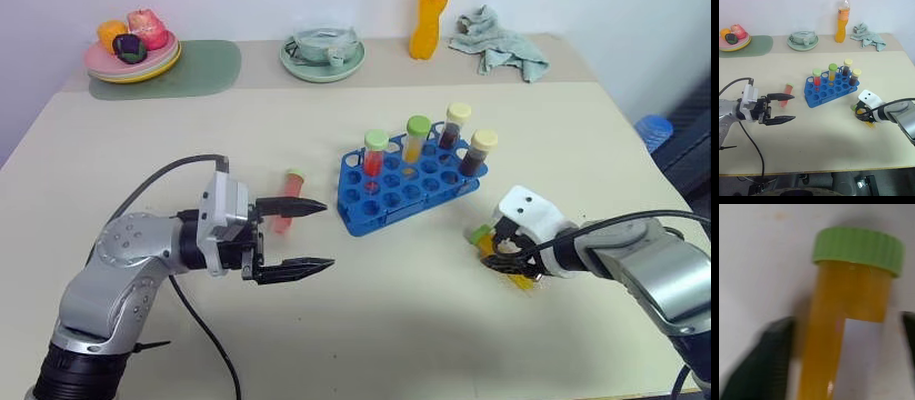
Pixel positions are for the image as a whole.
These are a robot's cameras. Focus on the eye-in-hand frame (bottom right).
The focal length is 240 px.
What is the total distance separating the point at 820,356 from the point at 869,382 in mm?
22

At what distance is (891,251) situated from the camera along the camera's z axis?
0.279ft

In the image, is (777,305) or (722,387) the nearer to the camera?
(722,387)

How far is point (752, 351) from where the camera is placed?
75mm

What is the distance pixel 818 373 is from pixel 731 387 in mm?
33

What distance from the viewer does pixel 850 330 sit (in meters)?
0.085

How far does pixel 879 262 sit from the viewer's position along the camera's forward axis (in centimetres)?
8.3

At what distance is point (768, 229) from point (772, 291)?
0.095 ft

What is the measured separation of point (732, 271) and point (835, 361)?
0.210 ft

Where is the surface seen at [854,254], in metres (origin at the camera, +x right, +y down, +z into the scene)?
(0.013, -0.016, 0.082)

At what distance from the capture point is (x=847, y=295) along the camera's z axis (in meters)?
0.085

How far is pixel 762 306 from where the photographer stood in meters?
0.112

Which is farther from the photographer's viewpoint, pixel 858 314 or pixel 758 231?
pixel 758 231

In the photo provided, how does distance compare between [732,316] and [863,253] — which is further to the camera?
[732,316]

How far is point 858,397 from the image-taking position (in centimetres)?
9.0

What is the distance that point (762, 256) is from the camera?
0.112m

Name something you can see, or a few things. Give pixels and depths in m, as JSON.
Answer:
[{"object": "yellow tube", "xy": [838, 338], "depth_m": 0.086}]

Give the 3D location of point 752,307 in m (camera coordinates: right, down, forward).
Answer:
(-0.030, 0.003, 0.112)
